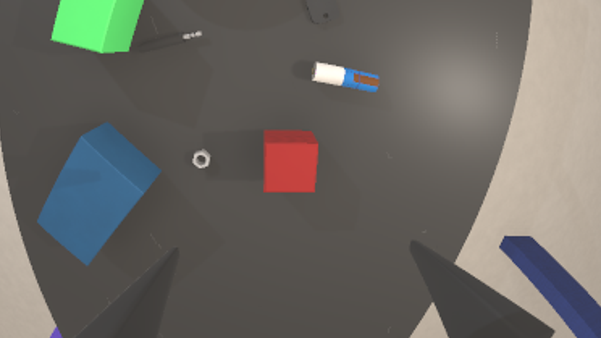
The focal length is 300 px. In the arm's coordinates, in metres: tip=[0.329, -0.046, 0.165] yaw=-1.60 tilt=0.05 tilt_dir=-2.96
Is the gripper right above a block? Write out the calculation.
Block: at (289, 160)
Spot straight below the gripper: (282, 155)
Gap right in the picture ≈ 0.005 m
Gap up in the picture ≈ -0.005 m
Picture right, in the arm's axes = (cos(yaw), sin(yaw)) = (cos(-1.60), sin(-1.60)) = (-0.029, -1.000)
Picture up, in the arm's axes = (-sin(yaw), cos(yaw)) = (1.000, -0.029)
Move = gap right × picture right + gap up × picture up = 0.005 × (-0.029, -1.000) + (-0.005) × (1.000, -0.029) = (-0.005, -0.005) m
New position = tip + move = (0.329, -0.046) + (-0.005, -0.005) = (0.324, -0.051) m
Length of the move = √((-0.005)² + (-0.005)²) = 0.007 m
Lined up (within 0.02 m)? 0.007 < 0.02, so yes
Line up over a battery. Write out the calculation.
Battery: at (344, 76)
Spot straight below the gripper: (282, 155)
Gap right in the picture ≈ 0.048 m
Gap up in the picture ≈ 0.051 m
Picture right, in the arm's axes = (cos(yaw), sin(yaw)) = (cos(-1.60), sin(-1.60)) = (-0.029, -1.000)
Picture up, in the arm's axes = (-sin(yaw), cos(yaw)) = (1.000, -0.029)
Move = gap right × picture right + gap up × picture up = 0.048 × (-0.029, -1.000) + 0.051 × (1.000, -0.029) = (0.050, -0.049) m
New position = tip + move = (0.329, -0.046) + (0.050, -0.049) = (0.379, -0.095) m
Length of the move = √(0.050² + (-0.049)²) = 0.070 m
Lined up before moving (within 0.02 m)? 0.070 ≥ 0.02, so no
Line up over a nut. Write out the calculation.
Nut: at (201, 164)
Spot straight below the gripper: (282, 155)
Gap right in the picture ≈ -0.066 m
Gap up in the picture ≈ -0.018 m
Picture right, in the arm's axes = (cos(yaw), sin(yaw)) = (cos(-1.60), sin(-1.60)) = (-0.029, -1.000)
Picture up, in the arm's axes = (-sin(yaw), cos(yaw)) = (1.000, -0.029)
Move = gap right × picture right + gap up × picture up = -0.066 × (-0.029, -1.000) + (-0.018) × (1.000, -0.029) = (-0.016, 0.067) m
New position = tip + move = (0.329, -0.046) + (-0.016, 0.067) = (0.313, 0.021) m
Length of the move = √((-0.016)² + 0.067²) = 0.069 m
Lined up before moving (within 0.02 m)? 0.069 ≥ 0.02, so no
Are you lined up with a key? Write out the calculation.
Key: at (320, 2)
Spot straight below the gripper: (282, 155)
Gap right in the picture ≈ 0.031 m
Gap up in the picture ≈ 0.108 m
Picture right, in the arm's axes = (cos(yaw), sin(yaw)) = (cos(-1.60), sin(-1.60)) = (-0.029, -1.000)
Picture up, in the arm's axes = (-sin(yaw), cos(yaw)) = (1.000, -0.029)
Move = gap right × picture right + gap up × picture up = 0.031 × (-0.029, -1.000) + 0.108 × (1.000, -0.029) = (0.107, -0.034) m
New position = tip + move = (0.329, -0.046) + (0.107, -0.034) = (0.436, -0.080) m
Length of the move = √(0.107² + (-0.034)²) = 0.112 m
Lined up (within 0.02 m)? 0.112 ≥ 0.02, so no
